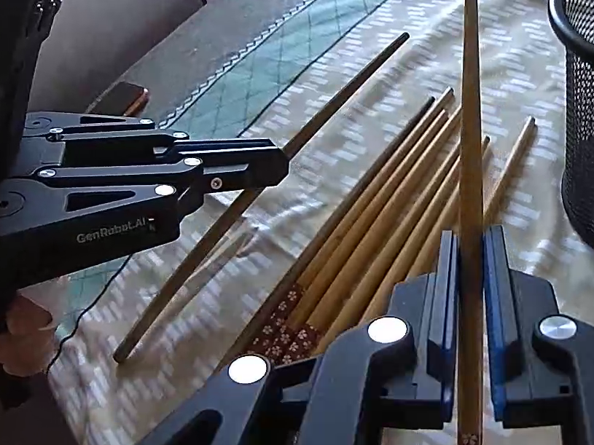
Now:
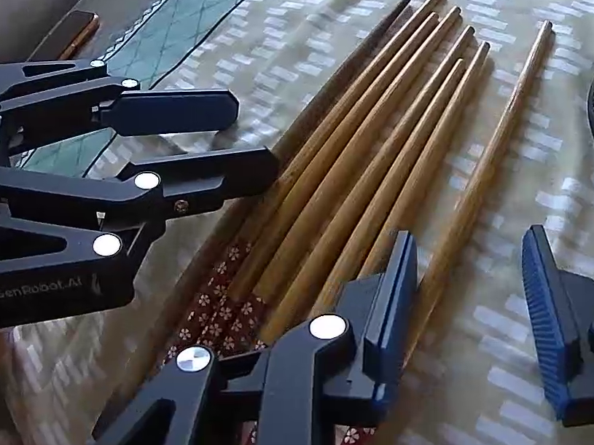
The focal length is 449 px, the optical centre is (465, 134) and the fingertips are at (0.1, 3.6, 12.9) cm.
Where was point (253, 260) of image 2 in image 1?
[307, 299]
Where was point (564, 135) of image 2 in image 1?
[542, 208]
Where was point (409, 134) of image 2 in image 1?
[425, 208]
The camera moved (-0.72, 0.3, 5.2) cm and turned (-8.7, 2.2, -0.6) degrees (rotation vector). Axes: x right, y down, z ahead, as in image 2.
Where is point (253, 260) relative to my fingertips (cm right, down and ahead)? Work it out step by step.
In image 1: (307, 299)
Lens distortion: too large to triangulate
Estimated depth ≈ 13.0 cm
Right of the camera ≈ -6.9 cm
Down from the camera ≈ 4.1 cm
Offset = (right, down, depth) − fingertips = (-6.9, 4.1, 13.0) − (0.1, 3.6, 12.9) = (-7.0, 0.5, 0.1) cm
Between the fingers? no
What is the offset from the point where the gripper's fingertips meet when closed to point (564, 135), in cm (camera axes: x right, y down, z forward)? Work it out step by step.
In image 1: (542, 208)
Lens distortion: small
Without the rotation = (542, 208) rotated by (8.7, -2.2, 0.6) degrees = (523, 140)
Parallax in x = 523 − 564 = -41 px
Pixels from centre = 523 − 465 = 58 px
Depth = (focal length × move right − pixels from centre × move ahead) ÷ parallax = (449 × (-0.72) − 58 × 5.2) ÷ (-41) = (-323.28 − 301.6) ÷ (-41) = -624.88 ÷ (-41) = 15.2 cm
Right of the camera = (x − centre x) × depth ÷ focal length = (564 − 465) × 15.2 ÷ 449 = 3.4 cm
Down from the camera = (y − centre y) × depth ÷ focal length = (135 − 134) × 15.2 ÷ 449 = 0.0 cm
Offset = (right, down, depth) − fingertips = (3.4, 0.0, 15.2) − (0.1, 3.6, 12.9) = (3.3, -3.6, 2.3) cm
Between the fingers? no
